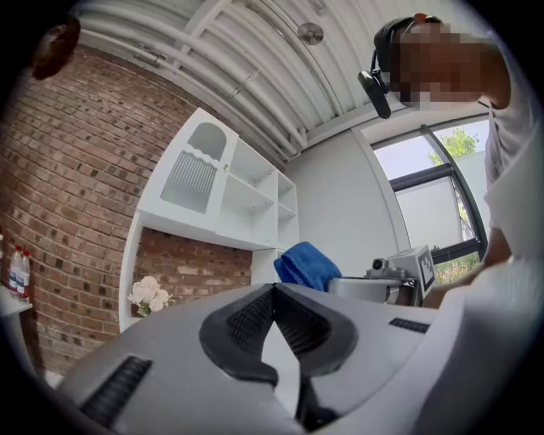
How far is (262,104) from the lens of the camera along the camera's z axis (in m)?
1.296

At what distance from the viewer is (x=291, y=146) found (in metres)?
1.512

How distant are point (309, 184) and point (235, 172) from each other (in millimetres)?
962

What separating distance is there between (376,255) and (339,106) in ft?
6.024

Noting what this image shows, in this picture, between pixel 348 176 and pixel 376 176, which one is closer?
pixel 376 176

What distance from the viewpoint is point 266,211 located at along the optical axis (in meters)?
0.938

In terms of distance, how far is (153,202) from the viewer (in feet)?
1.123

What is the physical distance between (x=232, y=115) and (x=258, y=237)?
1.355 metres

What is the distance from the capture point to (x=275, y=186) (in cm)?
98.1

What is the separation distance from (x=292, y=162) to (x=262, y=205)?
1.297 m

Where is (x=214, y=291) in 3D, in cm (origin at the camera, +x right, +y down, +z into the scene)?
(-36.4, 47.3, 70.7)

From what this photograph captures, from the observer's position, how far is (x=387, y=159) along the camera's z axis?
123.1 centimetres

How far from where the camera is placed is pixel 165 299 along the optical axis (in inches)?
12.45

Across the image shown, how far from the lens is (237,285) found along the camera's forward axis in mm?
842

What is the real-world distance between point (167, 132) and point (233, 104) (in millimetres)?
772

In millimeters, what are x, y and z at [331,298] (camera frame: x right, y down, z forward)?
(41, 56, 74)

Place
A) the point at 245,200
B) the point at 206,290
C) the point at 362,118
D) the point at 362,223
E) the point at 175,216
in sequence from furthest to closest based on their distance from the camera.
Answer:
1. the point at 362,118
2. the point at 362,223
3. the point at 245,200
4. the point at 206,290
5. the point at 175,216

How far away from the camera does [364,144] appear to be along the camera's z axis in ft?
3.875

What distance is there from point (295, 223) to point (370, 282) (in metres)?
0.970

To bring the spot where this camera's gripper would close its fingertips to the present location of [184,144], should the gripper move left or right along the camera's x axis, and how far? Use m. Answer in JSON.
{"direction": "left", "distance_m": 0.401}

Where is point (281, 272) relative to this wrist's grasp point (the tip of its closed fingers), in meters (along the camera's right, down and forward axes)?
(0.004, 0.018, 0.047)

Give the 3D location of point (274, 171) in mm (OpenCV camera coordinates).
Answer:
(16, -392, 1051)

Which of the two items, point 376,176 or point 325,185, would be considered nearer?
point 376,176

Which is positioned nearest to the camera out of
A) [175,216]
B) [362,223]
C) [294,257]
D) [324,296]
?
[324,296]

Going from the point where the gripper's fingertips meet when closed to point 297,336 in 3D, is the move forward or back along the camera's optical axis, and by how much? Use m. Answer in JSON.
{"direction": "back", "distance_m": 0.039}

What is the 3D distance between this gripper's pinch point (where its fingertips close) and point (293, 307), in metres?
0.032

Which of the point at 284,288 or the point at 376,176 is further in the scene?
the point at 376,176
